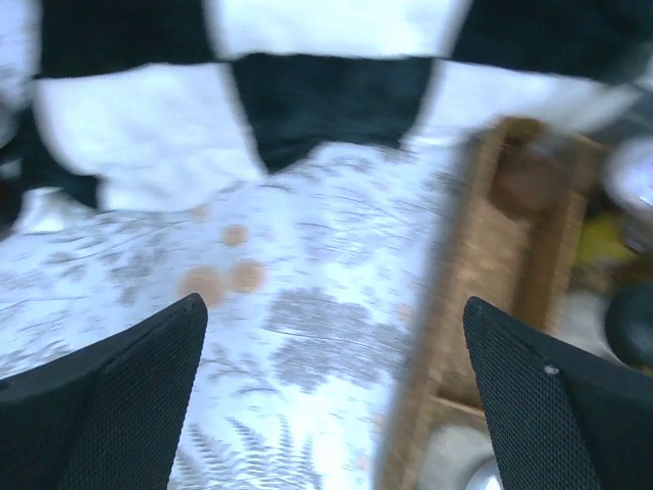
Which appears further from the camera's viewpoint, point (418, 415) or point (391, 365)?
point (391, 365)

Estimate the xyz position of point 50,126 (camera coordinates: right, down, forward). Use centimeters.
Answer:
(-19.5, -8.4, 31.6)

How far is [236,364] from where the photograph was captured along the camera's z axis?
370mm

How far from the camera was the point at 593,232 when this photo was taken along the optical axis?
33.7cm

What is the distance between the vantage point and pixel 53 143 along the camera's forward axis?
1.068 ft

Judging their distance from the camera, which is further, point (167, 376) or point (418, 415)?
point (418, 415)

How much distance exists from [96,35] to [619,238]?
380 millimetres

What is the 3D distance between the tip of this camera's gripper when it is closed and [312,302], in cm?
23.9

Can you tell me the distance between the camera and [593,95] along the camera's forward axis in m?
0.31

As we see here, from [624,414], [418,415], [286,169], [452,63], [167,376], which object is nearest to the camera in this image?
[624,414]

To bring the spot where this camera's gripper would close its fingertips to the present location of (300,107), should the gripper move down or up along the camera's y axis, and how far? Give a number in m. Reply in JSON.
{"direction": "up", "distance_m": 0.120}

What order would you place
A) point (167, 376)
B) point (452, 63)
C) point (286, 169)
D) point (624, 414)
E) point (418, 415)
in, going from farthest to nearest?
1. point (286, 169)
2. point (418, 415)
3. point (452, 63)
4. point (167, 376)
5. point (624, 414)

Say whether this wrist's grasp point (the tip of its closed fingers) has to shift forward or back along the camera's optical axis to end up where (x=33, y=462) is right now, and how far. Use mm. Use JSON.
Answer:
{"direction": "back", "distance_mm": 82}

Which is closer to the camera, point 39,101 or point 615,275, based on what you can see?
point 39,101

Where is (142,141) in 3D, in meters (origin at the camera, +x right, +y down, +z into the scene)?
(-0.136, -0.077, 0.330)

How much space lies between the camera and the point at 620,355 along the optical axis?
0.993ft

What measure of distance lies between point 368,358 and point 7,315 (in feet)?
0.98

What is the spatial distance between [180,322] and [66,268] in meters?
0.31

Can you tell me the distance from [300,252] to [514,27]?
0.24 meters

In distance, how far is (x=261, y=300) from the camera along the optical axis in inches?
15.07

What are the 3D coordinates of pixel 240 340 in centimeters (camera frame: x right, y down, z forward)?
(-7.3, 8.1, 37.4)

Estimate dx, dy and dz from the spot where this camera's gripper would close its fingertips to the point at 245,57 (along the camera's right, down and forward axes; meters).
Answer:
(-0.055, -0.140, 0.133)

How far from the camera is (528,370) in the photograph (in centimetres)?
9.8

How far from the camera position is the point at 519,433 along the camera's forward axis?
0.10m

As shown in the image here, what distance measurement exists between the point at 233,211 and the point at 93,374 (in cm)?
32.0

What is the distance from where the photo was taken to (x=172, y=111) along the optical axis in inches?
12.16

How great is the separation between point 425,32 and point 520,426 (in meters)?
0.25
